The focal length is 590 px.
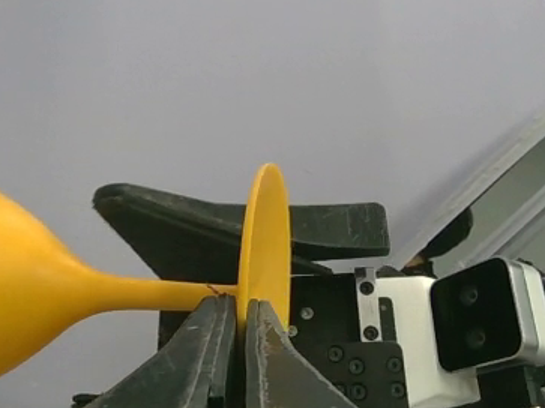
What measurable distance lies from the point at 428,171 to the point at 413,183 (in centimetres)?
2.7

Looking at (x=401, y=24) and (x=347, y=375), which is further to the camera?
(x=401, y=24)

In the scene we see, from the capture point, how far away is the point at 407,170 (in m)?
0.827

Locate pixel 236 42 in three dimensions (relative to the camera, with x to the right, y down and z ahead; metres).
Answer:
(-0.042, -0.185, 0.687)

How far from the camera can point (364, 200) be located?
0.824 meters

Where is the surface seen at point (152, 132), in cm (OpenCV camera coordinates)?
(-14.1, -8.3, 69.5)

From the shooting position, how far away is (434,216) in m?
0.872

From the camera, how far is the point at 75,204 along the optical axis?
0.698 meters

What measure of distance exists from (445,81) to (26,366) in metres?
0.651

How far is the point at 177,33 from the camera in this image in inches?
26.09

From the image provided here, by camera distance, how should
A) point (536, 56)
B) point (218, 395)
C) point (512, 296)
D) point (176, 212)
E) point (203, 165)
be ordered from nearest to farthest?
1. point (218, 395)
2. point (176, 212)
3. point (512, 296)
4. point (203, 165)
5. point (536, 56)

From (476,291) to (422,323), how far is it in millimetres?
26

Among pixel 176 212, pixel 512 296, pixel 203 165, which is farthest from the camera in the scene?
pixel 203 165

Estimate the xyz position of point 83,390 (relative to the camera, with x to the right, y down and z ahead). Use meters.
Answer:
(-0.246, 0.243, 0.746)

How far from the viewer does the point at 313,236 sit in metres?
0.231

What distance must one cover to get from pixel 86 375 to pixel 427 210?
526mm

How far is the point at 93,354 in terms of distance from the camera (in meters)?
0.730

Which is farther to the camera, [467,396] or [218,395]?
[467,396]

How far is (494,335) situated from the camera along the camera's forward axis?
0.227 meters

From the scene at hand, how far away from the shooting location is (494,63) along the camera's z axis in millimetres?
804

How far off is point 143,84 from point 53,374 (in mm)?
377

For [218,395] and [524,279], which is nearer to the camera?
[218,395]

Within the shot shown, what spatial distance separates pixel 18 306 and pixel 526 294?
18.3 centimetres
